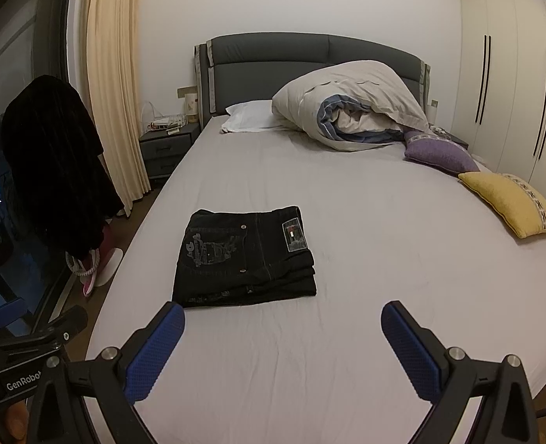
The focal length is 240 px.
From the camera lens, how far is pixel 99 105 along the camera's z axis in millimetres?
1293

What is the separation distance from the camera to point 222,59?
1.747 metres

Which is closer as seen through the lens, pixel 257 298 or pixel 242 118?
pixel 257 298

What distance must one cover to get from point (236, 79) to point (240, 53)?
256 mm

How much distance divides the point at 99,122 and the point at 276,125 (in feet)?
4.369

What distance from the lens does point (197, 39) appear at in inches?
66.08

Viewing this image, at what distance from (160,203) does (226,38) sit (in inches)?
70.81

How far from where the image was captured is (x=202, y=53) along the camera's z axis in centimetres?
169.3

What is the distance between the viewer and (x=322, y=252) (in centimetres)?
51.5

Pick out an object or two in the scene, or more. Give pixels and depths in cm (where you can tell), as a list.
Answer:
- bunched duvet (344,106)
- stand (52,165)
- nightstand (165,149): 203.6 cm
- yellow cushion (512,204)
- purple cushion (438,153)
- wardrobe (516,91)

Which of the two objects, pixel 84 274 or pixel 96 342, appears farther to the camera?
pixel 84 274

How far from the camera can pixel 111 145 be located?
1.519 metres

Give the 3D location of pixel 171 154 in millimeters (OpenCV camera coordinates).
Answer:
(-965, -645, 2074)

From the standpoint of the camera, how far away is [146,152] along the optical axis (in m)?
2.017

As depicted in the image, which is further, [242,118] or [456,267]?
[242,118]

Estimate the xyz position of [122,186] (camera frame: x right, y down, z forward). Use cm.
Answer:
(-127.2, -31.1, 172.8)

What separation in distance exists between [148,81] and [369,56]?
7.022 ft

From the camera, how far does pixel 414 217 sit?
0.620m
